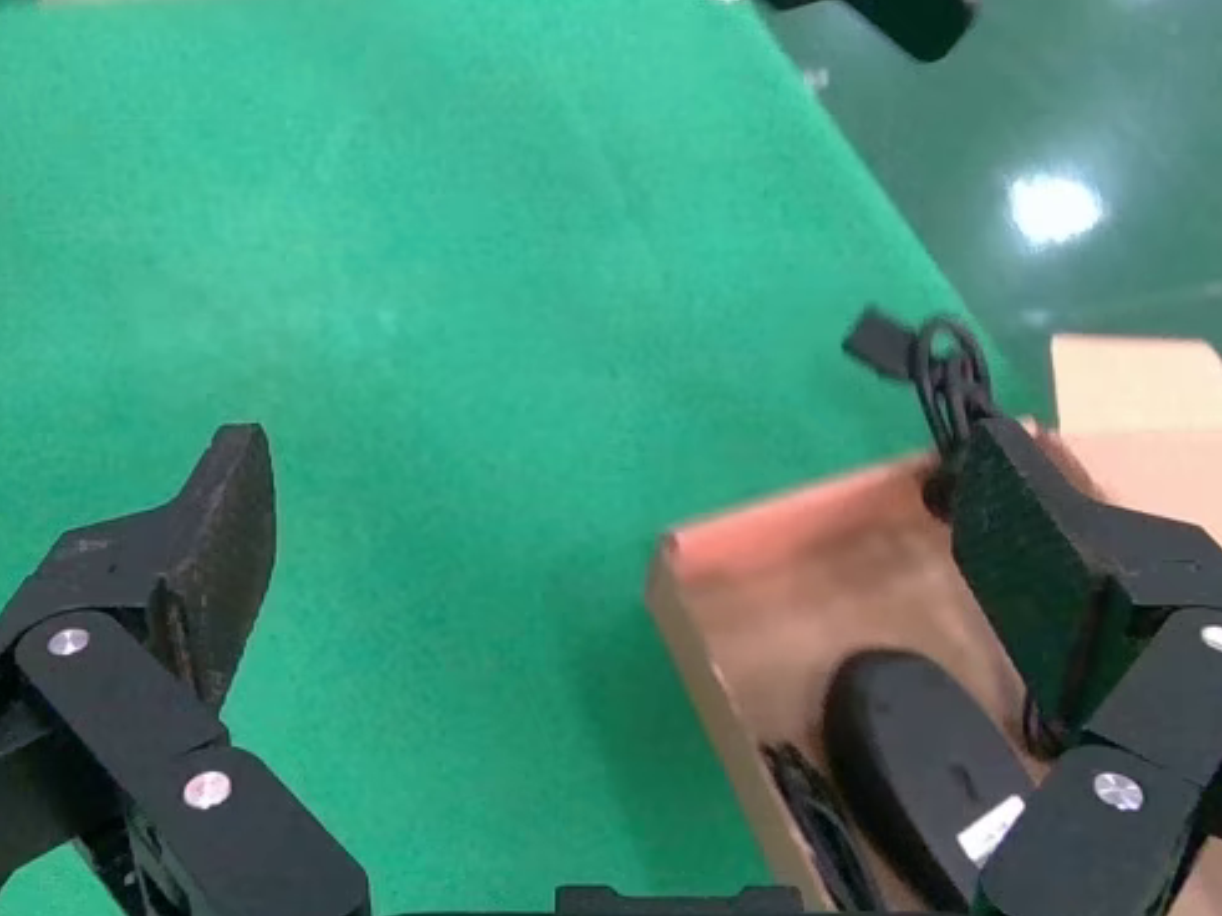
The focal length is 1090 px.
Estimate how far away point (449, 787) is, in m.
0.39
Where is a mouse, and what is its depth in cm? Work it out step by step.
Location: (934, 752)
Edge pixels: (861, 823), (987, 714)
Size in the image = sqrt((987 - 861)^2 + (823 - 714)^2) = 167 px
True size: about 6.0 cm
Distance = focal length * true size / size in the image = 1090 * 6.0 / 167 = 39.2 cm
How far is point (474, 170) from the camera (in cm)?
61.1
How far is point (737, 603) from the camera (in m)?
0.43
